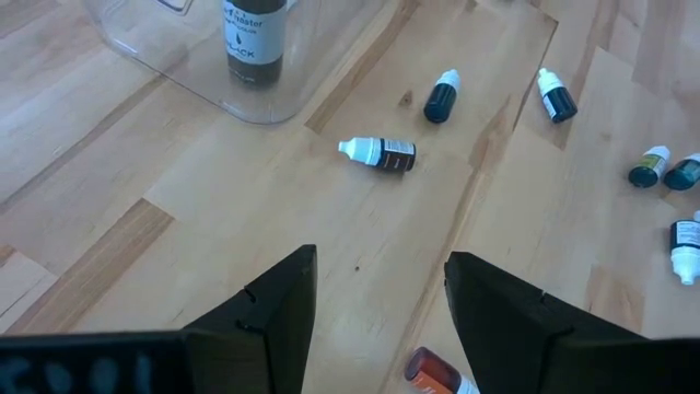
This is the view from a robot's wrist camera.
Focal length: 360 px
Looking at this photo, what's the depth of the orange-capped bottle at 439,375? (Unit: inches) Around 7 inches.
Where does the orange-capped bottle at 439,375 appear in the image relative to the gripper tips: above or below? In the image, the orange-capped bottle at 439,375 is below the gripper tips.
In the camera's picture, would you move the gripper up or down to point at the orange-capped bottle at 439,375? Shift down.
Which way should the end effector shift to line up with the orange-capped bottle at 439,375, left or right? Right, that's it.
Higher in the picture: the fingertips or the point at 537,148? The point at 537,148 is higher in the picture.
